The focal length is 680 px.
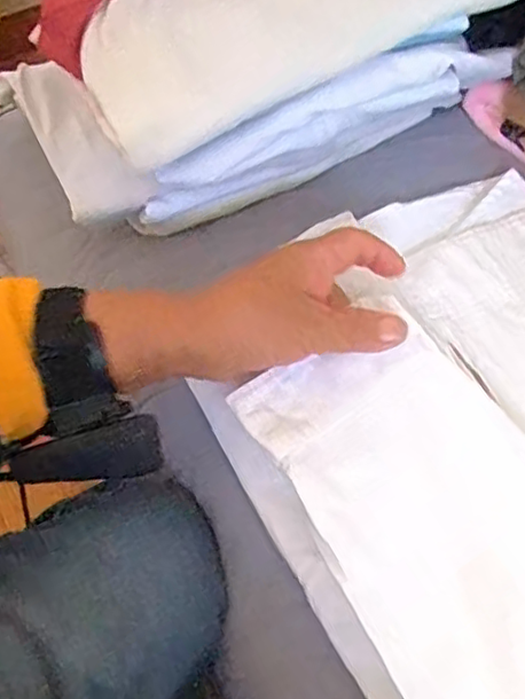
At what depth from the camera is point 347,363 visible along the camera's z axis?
37.1 centimetres

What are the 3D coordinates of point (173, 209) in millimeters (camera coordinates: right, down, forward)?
(-56, -88, 425)

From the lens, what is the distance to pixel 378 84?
0.405 m

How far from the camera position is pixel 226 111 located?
386 millimetres

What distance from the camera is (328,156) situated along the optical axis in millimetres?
464

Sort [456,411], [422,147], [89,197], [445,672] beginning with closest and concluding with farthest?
[445,672], [456,411], [89,197], [422,147]

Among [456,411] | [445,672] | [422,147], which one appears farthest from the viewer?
[422,147]

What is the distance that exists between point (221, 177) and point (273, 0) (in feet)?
0.360

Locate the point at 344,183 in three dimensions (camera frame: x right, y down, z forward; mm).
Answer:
(60, -122, 495)

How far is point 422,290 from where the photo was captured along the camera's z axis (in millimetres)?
413

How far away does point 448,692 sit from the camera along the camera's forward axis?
0.309m

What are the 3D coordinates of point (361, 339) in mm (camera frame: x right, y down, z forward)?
(51, -5, 345)

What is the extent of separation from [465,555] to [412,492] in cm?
3.9

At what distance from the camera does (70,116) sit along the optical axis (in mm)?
469

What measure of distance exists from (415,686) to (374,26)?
0.358 metres

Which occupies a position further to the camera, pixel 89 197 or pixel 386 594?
pixel 89 197

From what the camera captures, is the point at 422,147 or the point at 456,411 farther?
the point at 422,147

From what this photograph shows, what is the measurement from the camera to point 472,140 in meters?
0.496

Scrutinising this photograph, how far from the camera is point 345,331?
1.127ft

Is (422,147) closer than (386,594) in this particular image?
No

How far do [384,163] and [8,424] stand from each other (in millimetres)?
326

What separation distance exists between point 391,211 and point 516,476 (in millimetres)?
197

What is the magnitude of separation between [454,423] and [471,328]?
0.075 metres
